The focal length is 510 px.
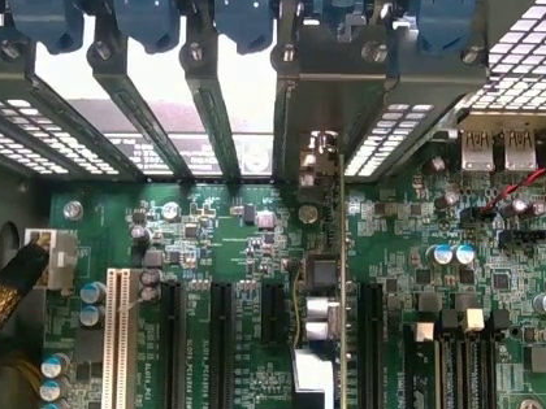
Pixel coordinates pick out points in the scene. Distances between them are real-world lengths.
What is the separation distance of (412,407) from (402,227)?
0.075 metres

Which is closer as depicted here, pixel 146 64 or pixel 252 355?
pixel 146 64

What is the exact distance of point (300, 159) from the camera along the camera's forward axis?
0.586ft

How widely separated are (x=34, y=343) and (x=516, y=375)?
0.662 feet

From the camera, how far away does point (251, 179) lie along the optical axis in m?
0.221

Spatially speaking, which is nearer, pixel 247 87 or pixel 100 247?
pixel 247 87

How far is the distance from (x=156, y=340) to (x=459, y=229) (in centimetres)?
13.8

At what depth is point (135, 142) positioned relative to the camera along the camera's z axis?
0.172 meters

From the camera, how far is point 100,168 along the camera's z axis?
0.656ft

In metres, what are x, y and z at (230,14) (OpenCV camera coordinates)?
(-0.008, -0.038, 0.105)

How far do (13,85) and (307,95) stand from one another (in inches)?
2.70

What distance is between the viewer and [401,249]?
21.9cm

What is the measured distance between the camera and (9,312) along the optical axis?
152mm

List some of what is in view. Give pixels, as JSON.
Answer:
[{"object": "gpu", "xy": [320, 305]}]

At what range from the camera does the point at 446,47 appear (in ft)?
0.362

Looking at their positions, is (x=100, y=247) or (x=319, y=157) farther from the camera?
(x=100, y=247)

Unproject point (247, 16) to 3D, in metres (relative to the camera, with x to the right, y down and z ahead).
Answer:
(-0.005, -0.038, 0.105)

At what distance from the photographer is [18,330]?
20.0 cm
